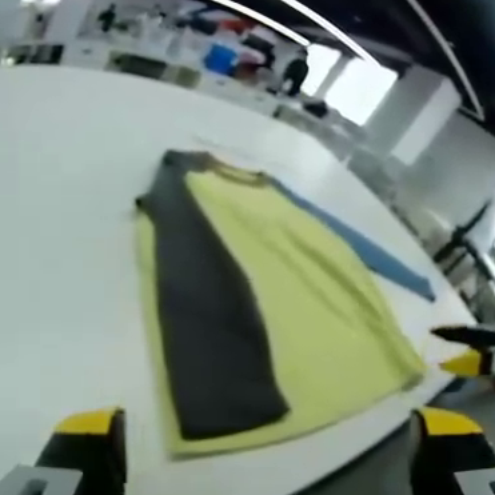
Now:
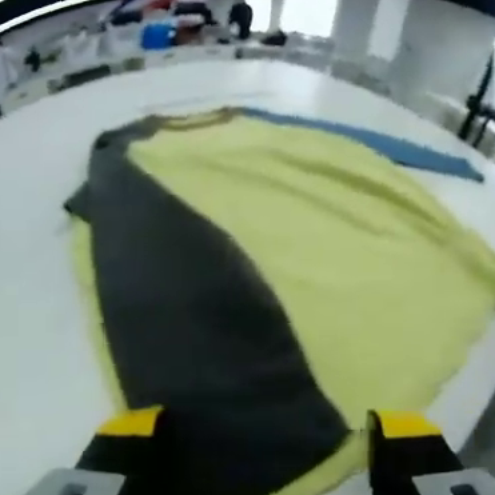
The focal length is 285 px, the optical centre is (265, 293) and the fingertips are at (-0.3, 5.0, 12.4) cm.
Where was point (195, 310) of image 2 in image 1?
[215, 317]
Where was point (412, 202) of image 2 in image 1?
[368, 300]
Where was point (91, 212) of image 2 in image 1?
[156, 215]
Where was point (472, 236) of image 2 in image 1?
[403, 337]
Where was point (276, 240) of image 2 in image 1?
[272, 293]
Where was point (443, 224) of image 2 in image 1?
[384, 322]
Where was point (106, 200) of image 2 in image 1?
[168, 210]
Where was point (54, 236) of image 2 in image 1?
[119, 220]
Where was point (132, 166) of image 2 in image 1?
[189, 191]
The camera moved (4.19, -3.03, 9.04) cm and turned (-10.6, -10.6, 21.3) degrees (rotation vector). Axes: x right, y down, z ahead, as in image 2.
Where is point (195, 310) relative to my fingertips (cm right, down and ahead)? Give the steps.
In image 1: (215, 317)
Lens distortion: small
With the camera's turn undone = (215, 317) rotated by (10.6, 10.6, -21.3) degrees = (269, 272)
Parallax in x = 269 − 195 = 74 px
Pixels from centre = 269 − 265 = 4 px
Depth = (focal length × move right − pixels from centre × move ahead) / parallax = (285 × 4.19 − 4 × 9.04) / 74 = (1194.15 − 36.16) / 74 = 1157.99 / 74 = 15.6 cm
Right of the camera = (x − centre x) × depth / focal length = (195 − 265) × 15.6 / 285 = -3.8 cm
Down from the camera = (y − centre y) × depth / focal length = (310 − 293) × 15.6 / 285 = 0.9 cm
Offset = (right, down, depth) − fingertips = (-3.8, 0.9, 15.6) − (-0.3, 5.0, 12.4) = (-3.5, -4.1, 3.2) cm
Would the fingertips close on that exact spot? no
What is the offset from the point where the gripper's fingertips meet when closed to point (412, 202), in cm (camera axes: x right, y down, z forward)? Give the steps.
In image 1: (368, 300)
Lens distortion: too large to triangulate
Depth by eye ≈ 24.4 cm
Right of the camera ≈ 14.6 cm
Down from the camera ≈ -9.0 cm
Offset = (right, down, depth) − fingertips = (14.6, -9.0, 24.4) − (-0.3, 5.0, 12.4) = (14.9, -14.0, 12.0) cm
Would the fingertips close on that exact spot? no
